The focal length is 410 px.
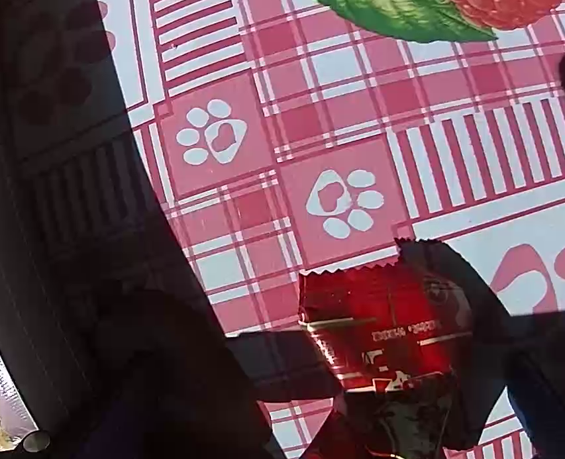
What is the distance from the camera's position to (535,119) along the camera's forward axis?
3.41 inches

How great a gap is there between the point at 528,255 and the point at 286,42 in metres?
0.082

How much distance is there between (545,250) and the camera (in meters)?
0.088

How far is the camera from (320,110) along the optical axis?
95mm

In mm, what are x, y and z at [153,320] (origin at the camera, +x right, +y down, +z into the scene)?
(-35, 24, 104)

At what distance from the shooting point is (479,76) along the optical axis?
89mm

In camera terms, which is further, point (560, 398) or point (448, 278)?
point (448, 278)

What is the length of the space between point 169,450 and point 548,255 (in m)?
0.121

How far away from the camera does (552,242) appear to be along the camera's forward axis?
88mm

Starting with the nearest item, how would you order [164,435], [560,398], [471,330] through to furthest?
[560,398] → [471,330] → [164,435]

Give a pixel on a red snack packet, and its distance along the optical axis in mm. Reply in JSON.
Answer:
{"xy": [388, 369], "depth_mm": 84}

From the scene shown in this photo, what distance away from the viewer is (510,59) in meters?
0.087

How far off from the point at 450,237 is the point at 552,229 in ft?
0.095

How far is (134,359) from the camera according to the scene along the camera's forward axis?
0.335 ft

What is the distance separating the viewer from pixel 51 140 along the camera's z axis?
0.107m

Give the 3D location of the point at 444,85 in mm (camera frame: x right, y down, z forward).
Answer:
(39, -36, 90)

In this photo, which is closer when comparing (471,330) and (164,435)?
(471,330)

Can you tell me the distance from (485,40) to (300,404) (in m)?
0.107
